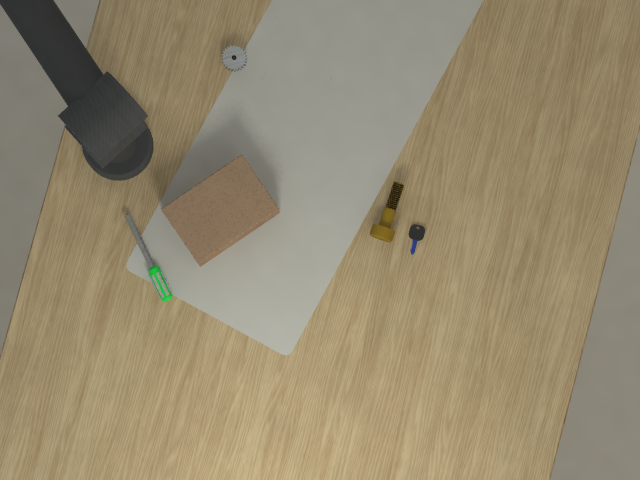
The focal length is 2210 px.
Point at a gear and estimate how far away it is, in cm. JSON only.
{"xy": [230, 55], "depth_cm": 283.3}
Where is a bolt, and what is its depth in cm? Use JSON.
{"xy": [388, 215], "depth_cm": 280.6}
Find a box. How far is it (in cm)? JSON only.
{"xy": [221, 210], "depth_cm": 277.5}
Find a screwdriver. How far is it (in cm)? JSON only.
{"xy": [153, 269], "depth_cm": 280.5}
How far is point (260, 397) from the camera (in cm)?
280.8
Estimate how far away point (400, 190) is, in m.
2.813
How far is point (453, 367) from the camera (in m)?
2.812
